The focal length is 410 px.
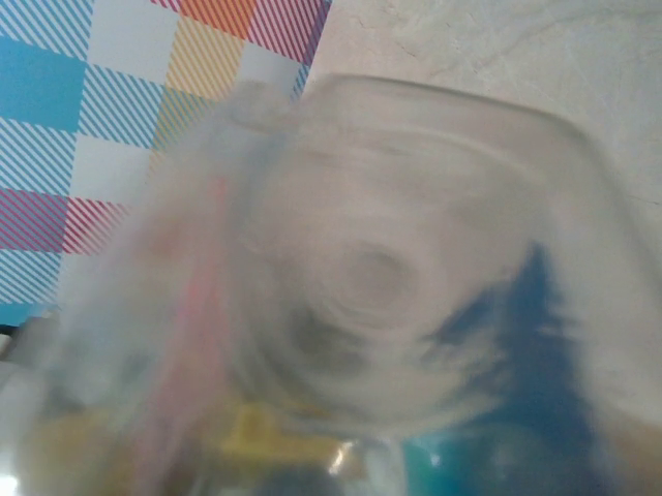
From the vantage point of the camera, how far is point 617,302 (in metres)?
0.227

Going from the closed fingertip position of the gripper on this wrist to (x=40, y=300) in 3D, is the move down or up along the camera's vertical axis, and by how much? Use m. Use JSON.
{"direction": "down", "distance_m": 0.037}

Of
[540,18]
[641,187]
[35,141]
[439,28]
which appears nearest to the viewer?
[641,187]

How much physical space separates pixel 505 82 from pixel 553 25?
0.144ft

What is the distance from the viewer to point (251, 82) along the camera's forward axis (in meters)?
0.565

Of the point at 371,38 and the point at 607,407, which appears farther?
the point at 371,38

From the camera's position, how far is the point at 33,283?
21.92 inches

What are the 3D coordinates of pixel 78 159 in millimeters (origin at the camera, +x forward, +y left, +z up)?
(510, 314, 114)

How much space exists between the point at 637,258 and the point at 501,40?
0.187m

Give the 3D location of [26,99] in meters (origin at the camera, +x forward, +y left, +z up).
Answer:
(0.454, 0.339, 0.169)

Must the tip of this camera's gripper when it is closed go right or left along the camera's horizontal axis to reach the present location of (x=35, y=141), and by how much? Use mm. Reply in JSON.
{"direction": "left", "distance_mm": 347}

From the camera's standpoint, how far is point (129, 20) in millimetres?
464

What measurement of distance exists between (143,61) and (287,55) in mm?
191

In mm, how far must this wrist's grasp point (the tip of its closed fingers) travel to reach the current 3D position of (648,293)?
211

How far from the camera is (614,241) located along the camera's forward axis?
0.231 m

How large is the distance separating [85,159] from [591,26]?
541 mm

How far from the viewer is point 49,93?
46.2 cm

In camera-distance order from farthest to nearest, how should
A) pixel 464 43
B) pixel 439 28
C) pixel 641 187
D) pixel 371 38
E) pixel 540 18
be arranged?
pixel 371 38, pixel 439 28, pixel 464 43, pixel 540 18, pixel 641 187

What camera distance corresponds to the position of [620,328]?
0.225 metres

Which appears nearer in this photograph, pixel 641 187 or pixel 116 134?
pixel 641 187

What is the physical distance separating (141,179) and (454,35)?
1.420 ft

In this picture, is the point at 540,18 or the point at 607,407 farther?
the point at 540,18

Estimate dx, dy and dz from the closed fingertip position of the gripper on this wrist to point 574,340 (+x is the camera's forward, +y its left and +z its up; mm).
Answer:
(149, -147, -20)

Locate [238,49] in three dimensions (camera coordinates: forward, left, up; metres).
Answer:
(0.535, 0.116, 0.266)

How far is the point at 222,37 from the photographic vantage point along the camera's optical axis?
519 mm

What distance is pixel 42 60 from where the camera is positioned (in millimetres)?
445

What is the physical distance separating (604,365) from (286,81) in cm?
52.1
